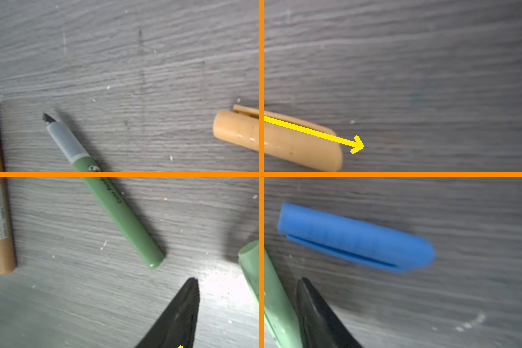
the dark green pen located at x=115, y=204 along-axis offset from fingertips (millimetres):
39
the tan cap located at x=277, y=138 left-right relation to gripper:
right
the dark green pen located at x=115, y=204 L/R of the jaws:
left
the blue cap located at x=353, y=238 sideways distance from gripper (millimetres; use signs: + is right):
44
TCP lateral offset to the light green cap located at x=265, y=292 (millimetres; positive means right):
9
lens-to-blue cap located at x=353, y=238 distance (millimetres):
79
